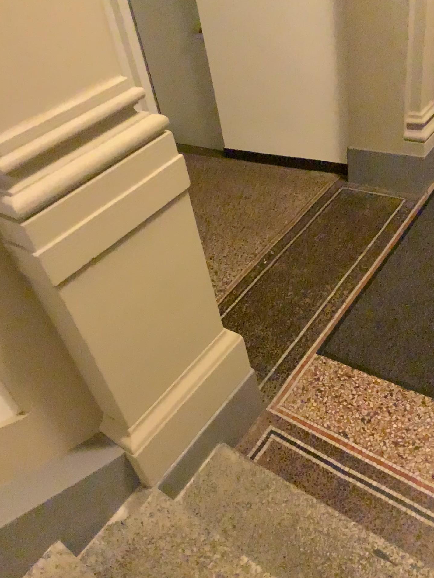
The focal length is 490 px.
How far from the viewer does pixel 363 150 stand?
335cm

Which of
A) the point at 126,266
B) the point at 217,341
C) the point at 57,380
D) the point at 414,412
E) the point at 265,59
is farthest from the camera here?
the point at 265,59

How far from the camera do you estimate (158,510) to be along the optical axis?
5.48ft

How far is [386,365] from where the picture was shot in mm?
2247

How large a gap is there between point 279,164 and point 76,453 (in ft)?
9.88

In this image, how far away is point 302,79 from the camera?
133 inches

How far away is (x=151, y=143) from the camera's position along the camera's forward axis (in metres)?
1.32

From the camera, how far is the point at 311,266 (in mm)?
2911

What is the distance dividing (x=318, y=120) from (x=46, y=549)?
3.12 m

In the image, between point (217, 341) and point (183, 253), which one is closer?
point (183, 253)

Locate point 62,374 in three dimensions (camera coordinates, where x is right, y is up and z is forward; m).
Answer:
(-0.48, -0.26, 1.51)

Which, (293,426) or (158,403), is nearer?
(158,403)

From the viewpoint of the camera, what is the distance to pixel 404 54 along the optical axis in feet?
9.22

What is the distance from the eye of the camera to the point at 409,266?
2.69m

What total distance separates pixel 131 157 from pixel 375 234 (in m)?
2.12

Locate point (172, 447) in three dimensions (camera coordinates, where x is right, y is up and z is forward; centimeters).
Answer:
(-16, -57, 176)

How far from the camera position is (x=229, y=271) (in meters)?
3.01

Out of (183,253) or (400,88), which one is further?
(400,88)

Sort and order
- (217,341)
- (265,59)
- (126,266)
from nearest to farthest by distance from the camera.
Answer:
(126,266) → (217,341) → (265,59)

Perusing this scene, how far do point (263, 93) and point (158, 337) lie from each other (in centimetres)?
270

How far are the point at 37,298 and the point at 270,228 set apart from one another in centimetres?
219

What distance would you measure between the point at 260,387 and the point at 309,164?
219 cm

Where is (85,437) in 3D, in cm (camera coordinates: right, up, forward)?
(-45, -50, 165)
